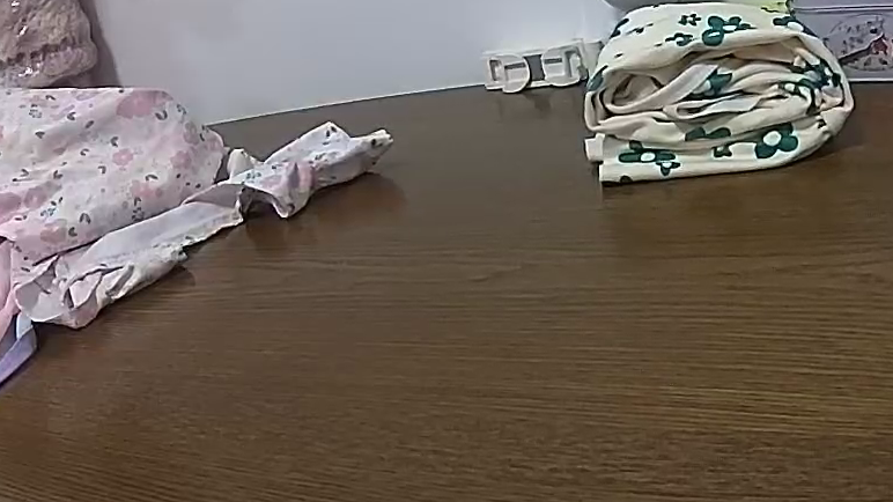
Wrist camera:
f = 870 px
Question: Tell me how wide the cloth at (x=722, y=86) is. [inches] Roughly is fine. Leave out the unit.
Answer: 5

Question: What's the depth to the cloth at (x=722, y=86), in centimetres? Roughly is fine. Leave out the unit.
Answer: 42

